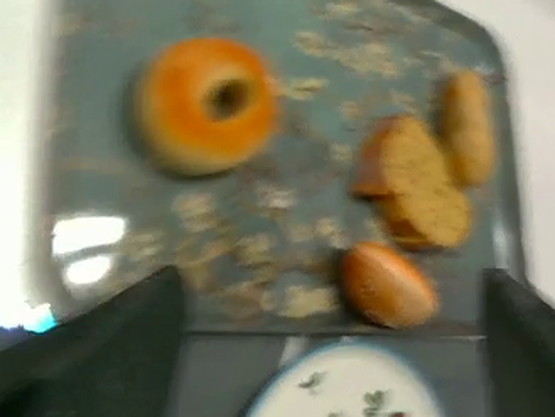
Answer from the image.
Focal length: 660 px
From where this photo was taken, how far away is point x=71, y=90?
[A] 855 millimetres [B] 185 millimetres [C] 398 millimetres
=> [C] 398 millimetres
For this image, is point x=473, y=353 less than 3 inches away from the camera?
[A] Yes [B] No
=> [B] No
